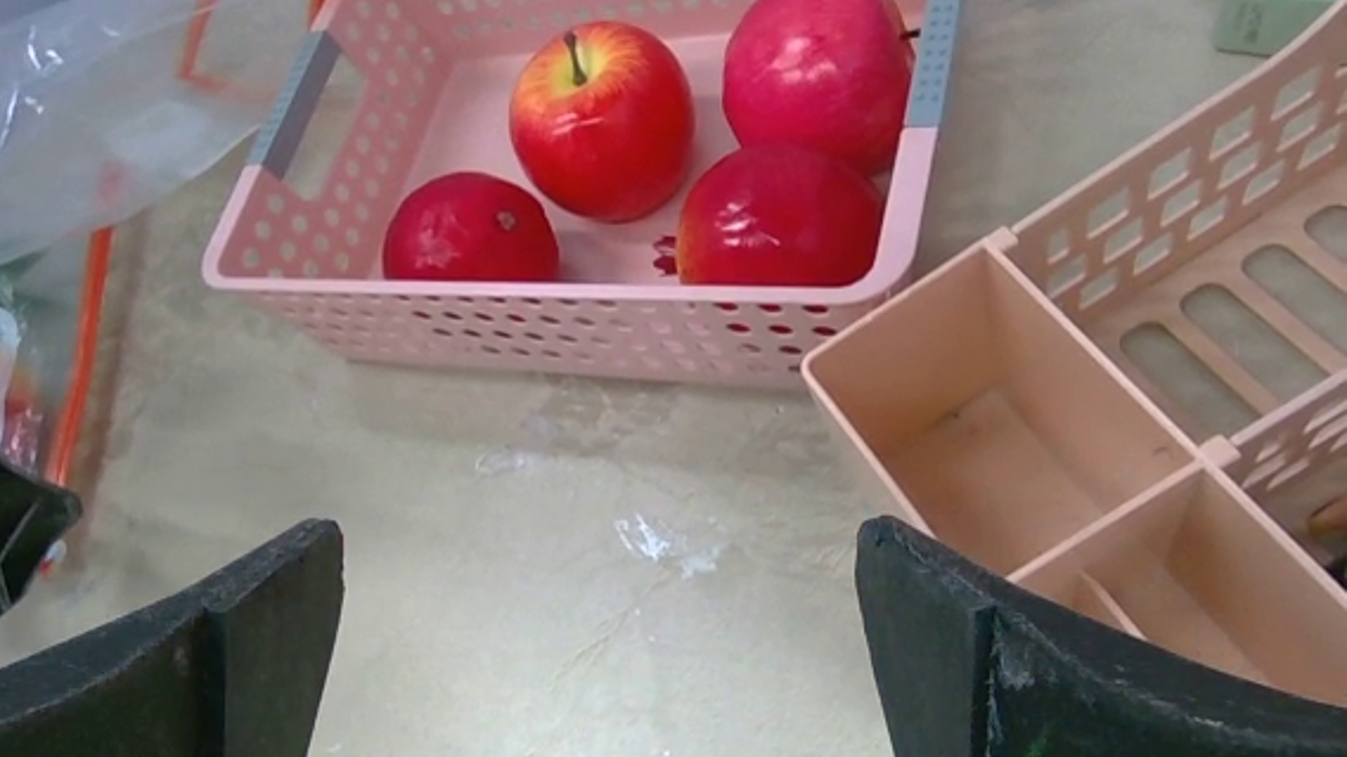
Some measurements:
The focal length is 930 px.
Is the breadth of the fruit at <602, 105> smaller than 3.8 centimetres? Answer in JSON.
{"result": false}
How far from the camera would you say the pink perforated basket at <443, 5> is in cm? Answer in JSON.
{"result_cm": 49}
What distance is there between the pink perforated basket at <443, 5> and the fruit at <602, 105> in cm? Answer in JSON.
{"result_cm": 17}
